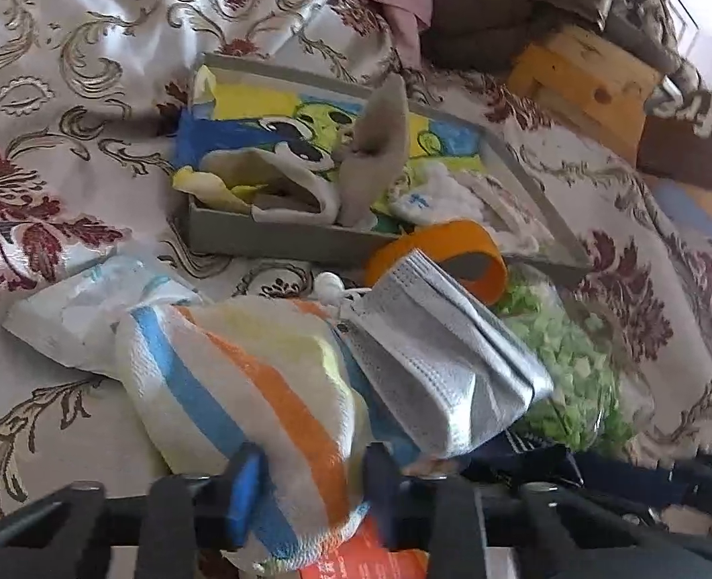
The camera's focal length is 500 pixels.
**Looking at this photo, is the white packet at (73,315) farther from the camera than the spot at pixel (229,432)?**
Yep

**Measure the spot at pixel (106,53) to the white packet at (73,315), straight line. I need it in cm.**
32.2 cm

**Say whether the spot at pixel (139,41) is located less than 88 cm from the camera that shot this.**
Yep

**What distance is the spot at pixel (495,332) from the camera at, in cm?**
20.5 cm

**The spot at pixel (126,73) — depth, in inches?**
15.2 in

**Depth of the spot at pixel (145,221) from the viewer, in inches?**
11.4 in

